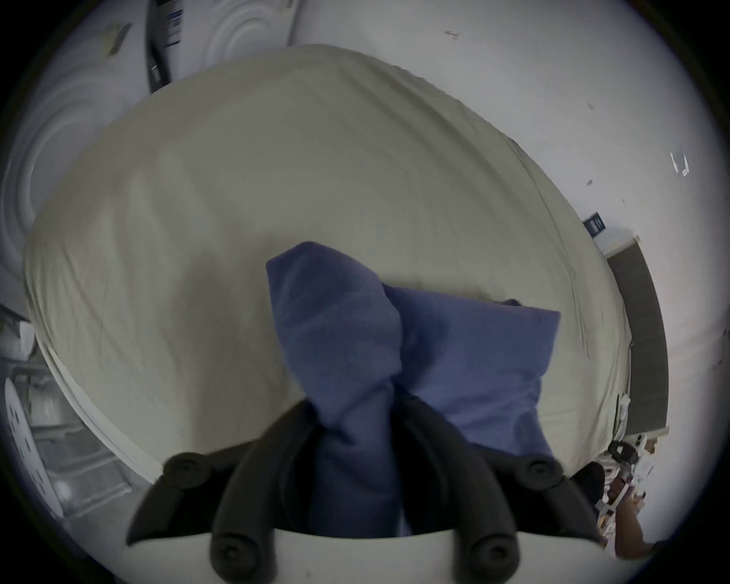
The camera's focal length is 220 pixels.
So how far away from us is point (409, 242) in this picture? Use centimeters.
18 cm
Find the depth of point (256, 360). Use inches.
4 in
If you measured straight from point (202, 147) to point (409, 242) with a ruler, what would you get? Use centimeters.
22 cm
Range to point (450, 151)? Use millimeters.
272 mm
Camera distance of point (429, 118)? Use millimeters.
304 mm
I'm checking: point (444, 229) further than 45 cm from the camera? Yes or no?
no
